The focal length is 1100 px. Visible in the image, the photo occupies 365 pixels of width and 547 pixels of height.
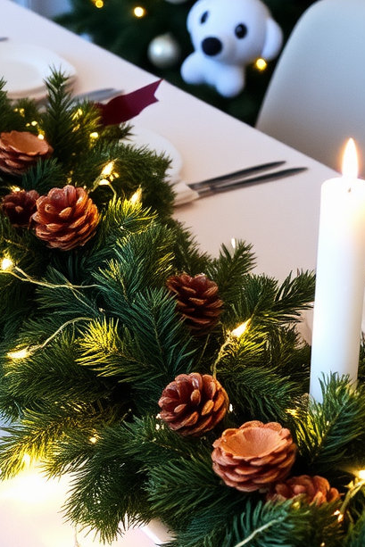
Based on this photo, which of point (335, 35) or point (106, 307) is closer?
point (106, 307)

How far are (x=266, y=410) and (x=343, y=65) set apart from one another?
1.01 metres

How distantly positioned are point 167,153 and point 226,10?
4.36 feet

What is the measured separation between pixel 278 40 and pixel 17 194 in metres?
1.70

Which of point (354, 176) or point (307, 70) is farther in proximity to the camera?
point (307, 70)

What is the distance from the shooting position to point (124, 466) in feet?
2.25

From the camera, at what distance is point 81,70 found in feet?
4.95

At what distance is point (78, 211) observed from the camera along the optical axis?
83cm

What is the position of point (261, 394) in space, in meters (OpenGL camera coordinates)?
(0.05, -0.08, -0.68)

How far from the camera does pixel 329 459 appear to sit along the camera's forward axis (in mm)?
633

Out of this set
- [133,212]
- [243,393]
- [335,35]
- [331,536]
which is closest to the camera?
[331,536]

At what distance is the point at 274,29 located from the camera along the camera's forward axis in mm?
2489

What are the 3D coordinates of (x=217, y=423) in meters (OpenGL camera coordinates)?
(0.02, -0.09, -0.66)

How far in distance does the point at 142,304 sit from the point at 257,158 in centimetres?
59

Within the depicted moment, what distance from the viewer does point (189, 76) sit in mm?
2664

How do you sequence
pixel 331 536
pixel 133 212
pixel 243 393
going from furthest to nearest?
pixel 133 212, pixel 243 393, pixel 331 536

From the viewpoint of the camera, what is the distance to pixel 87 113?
1011 mm

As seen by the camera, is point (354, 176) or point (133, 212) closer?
point (354, 176)

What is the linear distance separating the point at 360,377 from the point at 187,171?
0.56m

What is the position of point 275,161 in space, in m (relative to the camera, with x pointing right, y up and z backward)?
(0.11, 0.13, -1.27)

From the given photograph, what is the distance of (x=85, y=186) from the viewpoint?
940 mm

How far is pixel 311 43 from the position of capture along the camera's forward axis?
1.64 metres

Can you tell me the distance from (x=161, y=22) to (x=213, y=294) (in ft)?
6.86
